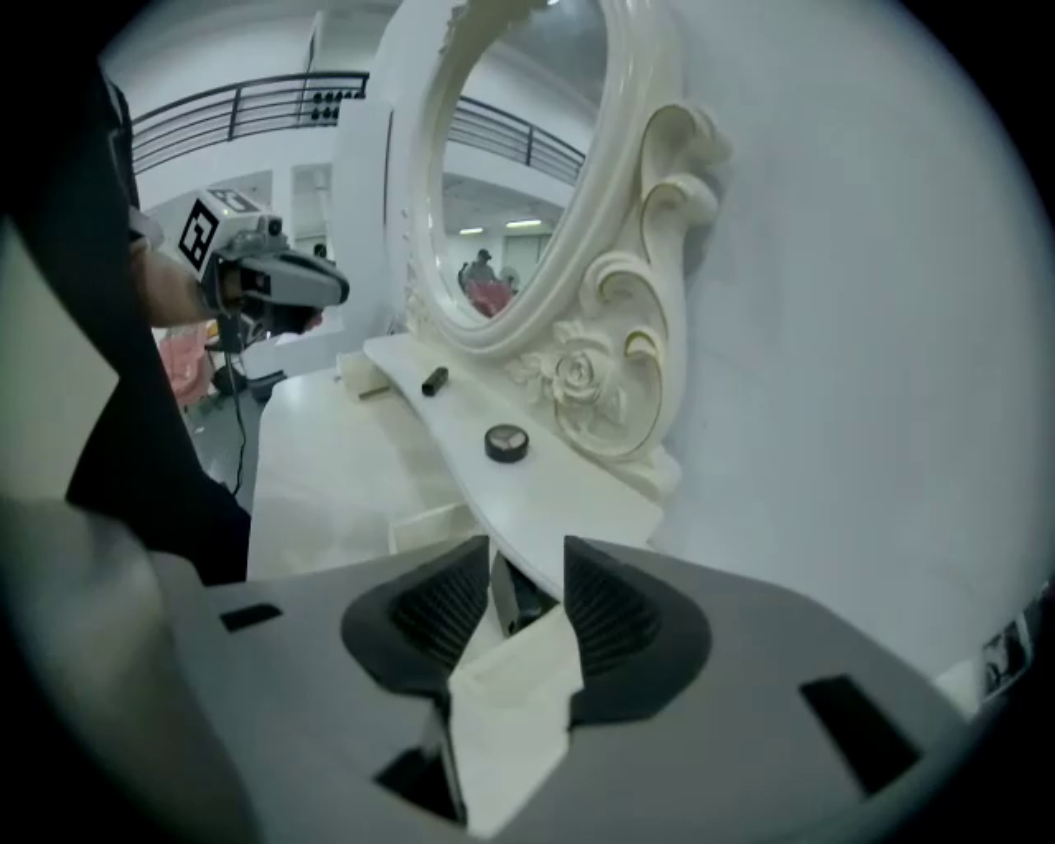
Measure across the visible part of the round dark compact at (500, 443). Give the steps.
Real size ~ 4.6 cm
Edges: (485, 443), (528, 443)
Apparent size = 528 - 485 = 43 px
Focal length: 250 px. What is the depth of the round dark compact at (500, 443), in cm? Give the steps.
Depth = focal length * real size / apparent size = 250 * 4.6 / 43 = 26.7 cm
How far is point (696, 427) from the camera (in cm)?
20.2
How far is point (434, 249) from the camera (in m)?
0.452
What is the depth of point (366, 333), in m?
1.065
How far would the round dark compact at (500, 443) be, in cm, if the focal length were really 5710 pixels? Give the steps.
Depth = focal length * real size / apparent size = 5710 * 4.6 / 43 = 610.8 cm
